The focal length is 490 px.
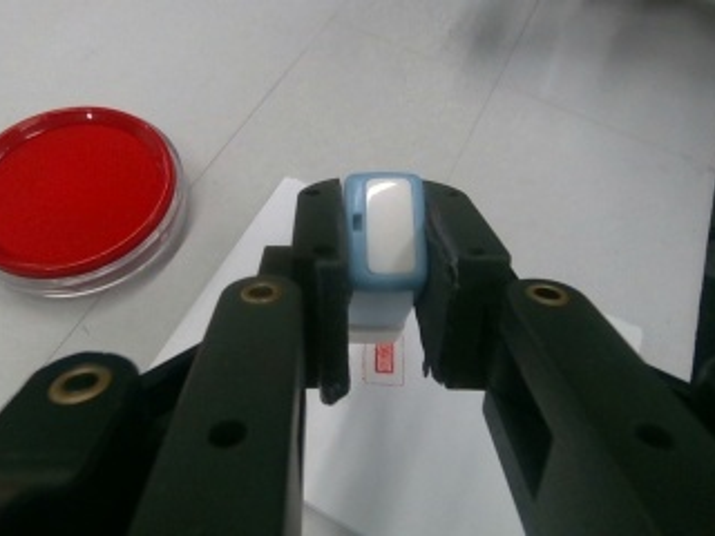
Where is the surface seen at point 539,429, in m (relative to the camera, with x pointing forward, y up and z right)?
(0.076, -0.025, 0.028)

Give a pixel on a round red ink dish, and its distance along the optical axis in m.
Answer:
(65, 193), 0.174 m

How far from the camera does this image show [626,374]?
0.207 ft

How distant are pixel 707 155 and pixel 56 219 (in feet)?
0.916

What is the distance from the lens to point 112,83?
8.57 inches

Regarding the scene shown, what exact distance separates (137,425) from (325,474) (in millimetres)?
92

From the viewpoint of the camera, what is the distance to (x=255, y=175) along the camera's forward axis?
0.658 feet

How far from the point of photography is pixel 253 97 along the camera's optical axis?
22.2 centimetres

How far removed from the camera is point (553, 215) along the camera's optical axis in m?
0.205

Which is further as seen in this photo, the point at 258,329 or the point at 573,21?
the point at 573,21

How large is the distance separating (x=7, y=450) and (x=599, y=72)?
0.284 m

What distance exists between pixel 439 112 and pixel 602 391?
7.44 inches

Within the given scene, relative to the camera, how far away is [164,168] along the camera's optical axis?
18.1 cm

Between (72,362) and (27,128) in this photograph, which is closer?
(72,362)

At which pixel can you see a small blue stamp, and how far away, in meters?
(383, 228), 0.102 meters

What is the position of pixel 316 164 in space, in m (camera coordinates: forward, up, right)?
(0.206, 0.044, -0.018)

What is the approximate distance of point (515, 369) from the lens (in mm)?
80

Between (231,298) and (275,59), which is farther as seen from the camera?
(275,59)

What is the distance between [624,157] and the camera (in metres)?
0.224
